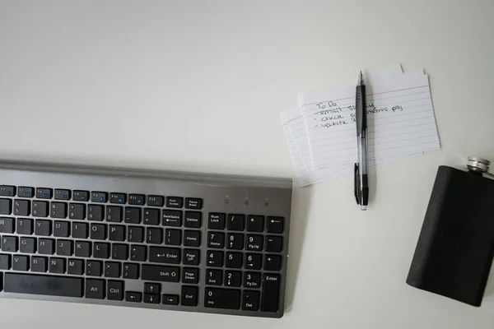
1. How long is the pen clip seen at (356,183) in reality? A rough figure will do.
Around 43 millimeters, longest side.
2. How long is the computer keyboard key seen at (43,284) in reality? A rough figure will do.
Around 82 millimeters, longest side.
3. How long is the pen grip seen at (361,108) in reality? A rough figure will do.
Around 49 millimeters, longest side.
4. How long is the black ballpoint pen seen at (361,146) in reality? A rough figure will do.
Around 142 millimeters, longest side.
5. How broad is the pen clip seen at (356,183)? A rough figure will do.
The pen clip seen at (356,183): about 5 millimeters.
